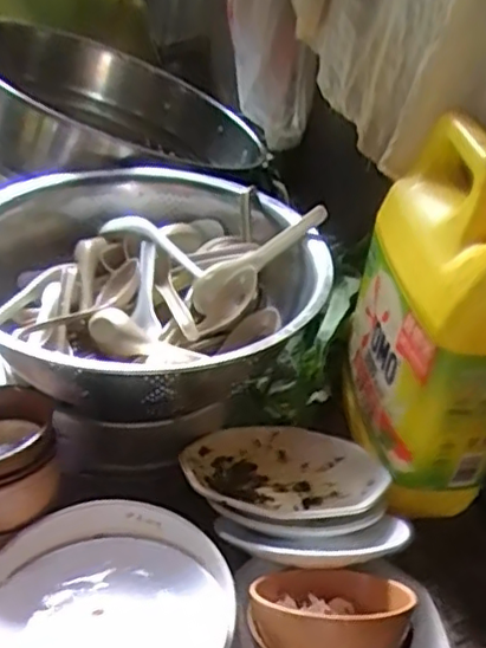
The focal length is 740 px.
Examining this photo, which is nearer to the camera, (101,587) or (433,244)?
(101,587)

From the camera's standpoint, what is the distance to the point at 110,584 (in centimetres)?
50.9

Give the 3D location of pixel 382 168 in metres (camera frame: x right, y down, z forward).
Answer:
(0.127, -0.140, 0.697)

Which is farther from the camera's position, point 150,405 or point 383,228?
point 383,228

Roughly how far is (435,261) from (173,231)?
33.3 cm

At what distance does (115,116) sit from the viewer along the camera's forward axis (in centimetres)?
115.0

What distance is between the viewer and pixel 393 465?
627 millimetres

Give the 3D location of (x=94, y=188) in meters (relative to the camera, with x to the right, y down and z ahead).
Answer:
(-0.162, -0.145, 0.827)

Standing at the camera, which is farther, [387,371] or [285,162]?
[285,162]

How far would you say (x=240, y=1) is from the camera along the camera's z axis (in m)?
0.955

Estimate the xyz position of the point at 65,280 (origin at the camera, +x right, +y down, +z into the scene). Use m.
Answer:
(-0.173, -0.041, 0.735)

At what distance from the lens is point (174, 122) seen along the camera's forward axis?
111.4 cm

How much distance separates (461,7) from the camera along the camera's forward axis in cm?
62.1

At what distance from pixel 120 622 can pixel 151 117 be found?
2.725ft

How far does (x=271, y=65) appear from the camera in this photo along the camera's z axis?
103.3 cm

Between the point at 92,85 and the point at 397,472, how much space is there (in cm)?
79.9

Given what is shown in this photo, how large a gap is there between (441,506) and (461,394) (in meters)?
0.145

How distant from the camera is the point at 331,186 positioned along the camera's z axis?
1071mm

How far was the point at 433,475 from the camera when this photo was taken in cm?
62.0

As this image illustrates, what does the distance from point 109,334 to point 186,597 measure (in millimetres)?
250

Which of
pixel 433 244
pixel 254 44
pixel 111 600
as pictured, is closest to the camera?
pixel 111 600

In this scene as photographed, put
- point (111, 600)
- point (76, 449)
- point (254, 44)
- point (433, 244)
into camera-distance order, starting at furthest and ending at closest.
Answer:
point (254, 44)
point (76, 449)
point (433, 244)
point (111, 600)

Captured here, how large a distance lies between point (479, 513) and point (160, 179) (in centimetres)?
47.6
